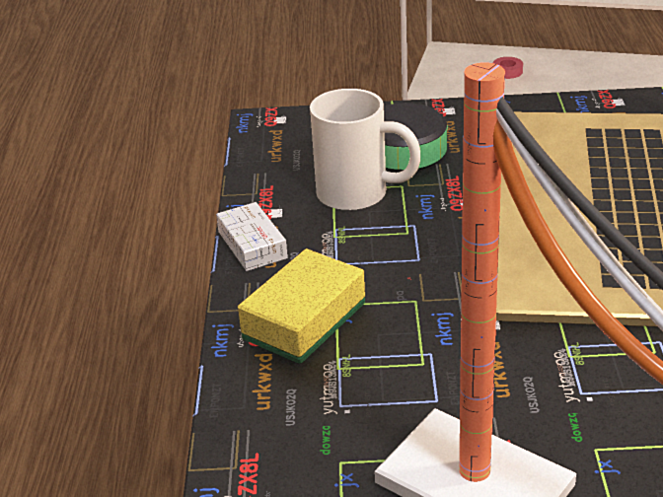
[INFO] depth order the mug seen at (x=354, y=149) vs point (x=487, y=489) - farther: The mug seen at (x=354, y=149)
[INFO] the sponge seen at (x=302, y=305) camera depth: 0.902 m
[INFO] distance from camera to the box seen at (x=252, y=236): 1.009 m
